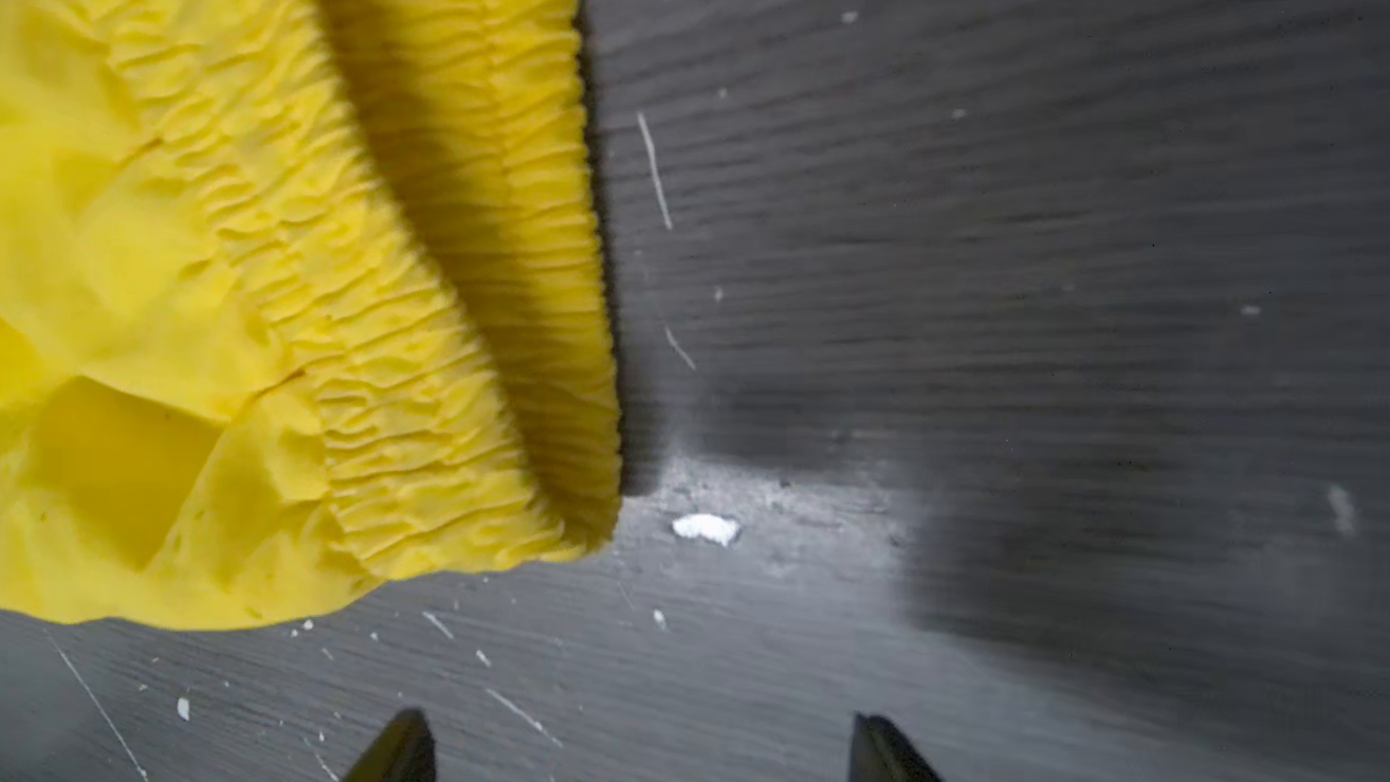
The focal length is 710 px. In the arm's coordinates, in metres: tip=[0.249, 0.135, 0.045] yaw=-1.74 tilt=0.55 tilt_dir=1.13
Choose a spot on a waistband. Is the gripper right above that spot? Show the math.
Waistband: at (439, 199)
Spot straight below the gripper: (739, 595)
Gap right in the picture ≈ -0.047 m
Gap up in the picture ≈ 0.063 m
Picture right, in the arm's axes = (cos(yaw), sin(yaw)) = (cos(-1.74), sin(-1.74)) = (-0.168, -0.986)
Picture up, in the arm's axes = (-sin(yaw), cos(yaw)) = (0.986, -0.168)
Move = gap right × picture right + gap up × picture up = -0.047 × (-0.168, -0.986) + 0.063 × (0.986, -0.168) = (0.070, 0.036) m
New position = tip + move = (0.249, 0.135) + (0.070, 0.036) = (0.319, 0.171) m
Length of the move = √(0.070² + 0.036²) = 0.079 m
Lined up (within 0.02 m)? 0.079 ≥ 0.02, so no
